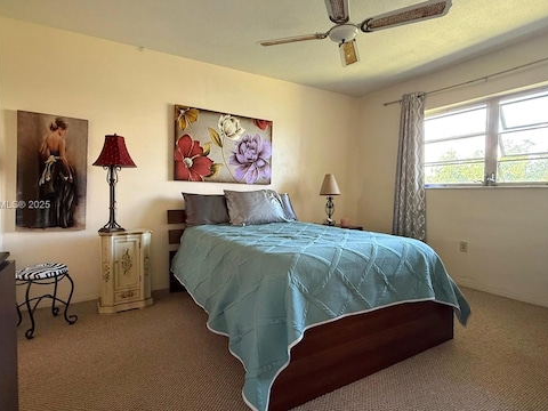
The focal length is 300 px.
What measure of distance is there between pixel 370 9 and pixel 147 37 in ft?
6.59

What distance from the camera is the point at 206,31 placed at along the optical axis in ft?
8.81

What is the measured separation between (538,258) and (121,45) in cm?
454

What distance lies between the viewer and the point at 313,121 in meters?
4.22

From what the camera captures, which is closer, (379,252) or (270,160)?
(379,252)

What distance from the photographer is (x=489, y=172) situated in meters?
3.21

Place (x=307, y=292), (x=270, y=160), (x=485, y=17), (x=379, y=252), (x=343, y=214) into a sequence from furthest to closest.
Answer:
(x=343, y=214) > (x=270, y=160) > (x=485, y=17) > (x=379, y=252) > (x=307, y=292)

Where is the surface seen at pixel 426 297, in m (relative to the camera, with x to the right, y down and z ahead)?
(0.95, 0.57, 1.86)

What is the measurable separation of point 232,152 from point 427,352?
8.90ft

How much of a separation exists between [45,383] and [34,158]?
191cm

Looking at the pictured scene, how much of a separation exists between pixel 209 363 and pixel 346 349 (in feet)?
2.69

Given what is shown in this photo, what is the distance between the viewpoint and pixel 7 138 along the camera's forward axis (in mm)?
2488

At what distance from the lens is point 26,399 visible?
4.72 ft

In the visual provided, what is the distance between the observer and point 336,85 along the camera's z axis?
160 inches

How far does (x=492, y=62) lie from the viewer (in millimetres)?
3103

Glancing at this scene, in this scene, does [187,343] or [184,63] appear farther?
[184,63]

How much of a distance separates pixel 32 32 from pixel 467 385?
414cm

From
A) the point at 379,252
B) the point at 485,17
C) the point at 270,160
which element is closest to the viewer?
the point at 379,252

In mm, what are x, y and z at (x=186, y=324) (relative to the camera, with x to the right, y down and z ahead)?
(-689, 937, 2312)

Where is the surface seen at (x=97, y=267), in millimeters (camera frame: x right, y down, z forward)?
(-1730, 608, 2863)

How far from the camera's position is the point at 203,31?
2.68m

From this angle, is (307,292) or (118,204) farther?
(118,204)

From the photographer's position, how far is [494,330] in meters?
2.28
